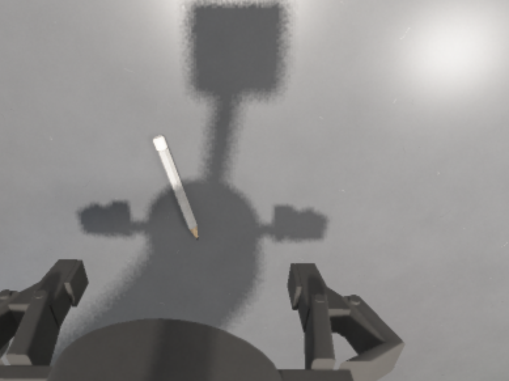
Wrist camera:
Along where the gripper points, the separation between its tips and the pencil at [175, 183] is 4 inches.
